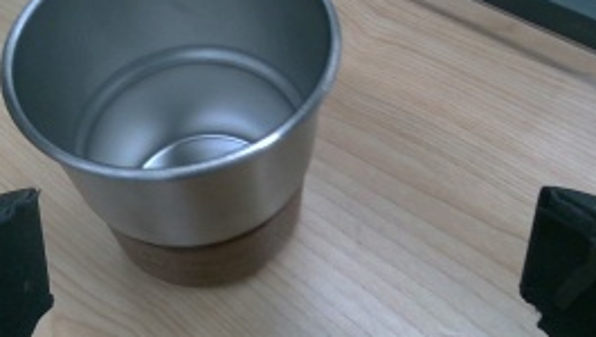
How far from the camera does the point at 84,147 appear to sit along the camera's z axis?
0.144 metres

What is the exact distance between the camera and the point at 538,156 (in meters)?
0.199

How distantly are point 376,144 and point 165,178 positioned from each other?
4.85 inches

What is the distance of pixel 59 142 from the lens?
0.124 m

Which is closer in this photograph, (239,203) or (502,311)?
(239,203)

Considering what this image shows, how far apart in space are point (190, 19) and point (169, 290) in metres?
0.090

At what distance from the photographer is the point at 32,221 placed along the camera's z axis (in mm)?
77

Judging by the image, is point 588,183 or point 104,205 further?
point 588,183

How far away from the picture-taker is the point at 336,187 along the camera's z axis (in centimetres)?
18.8

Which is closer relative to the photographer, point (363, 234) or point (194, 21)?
point (194, 21)

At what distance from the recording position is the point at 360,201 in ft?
0.608

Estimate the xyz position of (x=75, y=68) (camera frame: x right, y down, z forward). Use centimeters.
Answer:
(-6.4, -2.9, 13.5)

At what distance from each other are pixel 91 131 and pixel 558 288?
0.130 metres

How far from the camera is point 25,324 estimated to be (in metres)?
0.075

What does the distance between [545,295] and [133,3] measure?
0.125 meters

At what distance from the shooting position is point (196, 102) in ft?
0.579

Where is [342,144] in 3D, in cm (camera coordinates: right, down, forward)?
(1.7, -0.9, 19.9)

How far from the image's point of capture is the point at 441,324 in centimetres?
16.3

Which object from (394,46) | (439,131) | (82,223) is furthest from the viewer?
(394,46)

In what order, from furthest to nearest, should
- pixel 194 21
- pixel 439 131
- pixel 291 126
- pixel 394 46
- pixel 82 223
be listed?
pixel 394 46, pixel 439 131, pixel 82 223, pixel 194 21, pixel 291 126

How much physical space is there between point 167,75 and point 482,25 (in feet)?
0.501

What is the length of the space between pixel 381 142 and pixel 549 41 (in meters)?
0.098

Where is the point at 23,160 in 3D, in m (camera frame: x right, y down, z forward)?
(-0.112, -0.003, 0.188)
